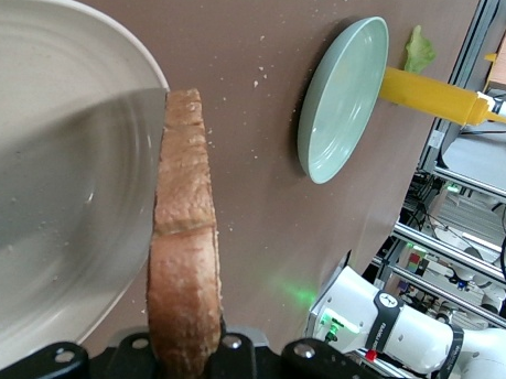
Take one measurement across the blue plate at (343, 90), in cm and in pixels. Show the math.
Physical size: about 19.0 cm
Opposite edges: (311, 178), (369, 18)
Size in the image = sqrt((369 - 311)^2 + (178 - 18)^2) = 170 px
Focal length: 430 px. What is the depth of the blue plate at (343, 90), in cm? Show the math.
Distance = focal length * physical size / size in the image = 430 * 19.0 / 170 = 48.1 cm
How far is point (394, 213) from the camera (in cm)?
146.4
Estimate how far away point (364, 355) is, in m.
0.958
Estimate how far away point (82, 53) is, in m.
0.199
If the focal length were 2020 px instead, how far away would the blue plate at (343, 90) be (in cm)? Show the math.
Distance = focal length * physical size / size in the image = 2020 * 19.0 / 170 = 225.8 cm
